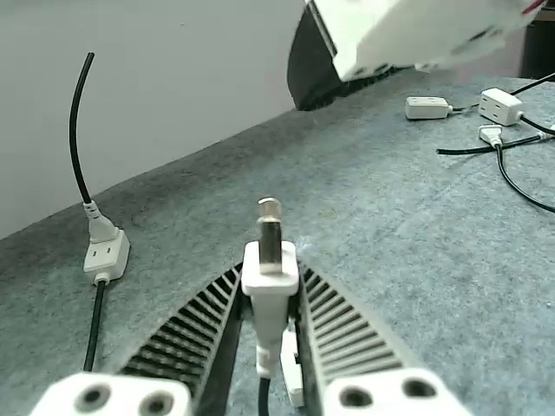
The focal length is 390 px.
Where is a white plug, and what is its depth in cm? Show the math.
Position in the image: (501, 107)
Endpoints: (480, 98), (520, 116)
Apparent size = sqrt((520 - 480)^2 + (116 - 98)^2) = 44 px
True size: about 5.1 cm
Distance = focal length * true size / apparent size = 390 * 5.1 / 44 = 45.2 cm
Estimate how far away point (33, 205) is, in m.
0.428
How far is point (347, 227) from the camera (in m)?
0.345
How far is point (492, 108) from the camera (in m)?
0.472
